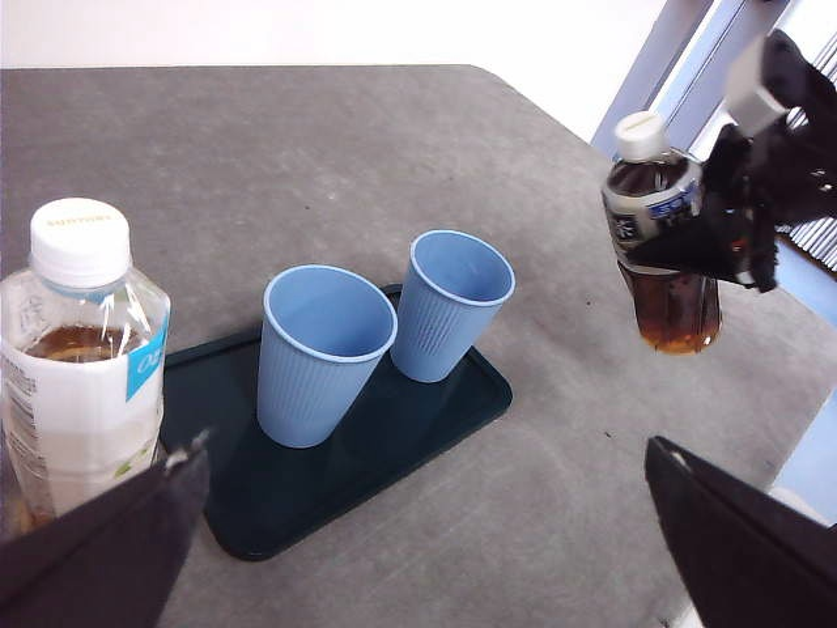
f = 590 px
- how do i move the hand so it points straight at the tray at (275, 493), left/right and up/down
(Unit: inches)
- left by 3.9 inches and down by 6.8 inches
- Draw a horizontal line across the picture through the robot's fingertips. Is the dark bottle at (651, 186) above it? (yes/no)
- yes
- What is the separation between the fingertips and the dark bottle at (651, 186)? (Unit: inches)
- ~13.4 inches
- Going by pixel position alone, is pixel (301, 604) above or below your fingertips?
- below
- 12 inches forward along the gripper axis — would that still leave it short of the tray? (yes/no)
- no
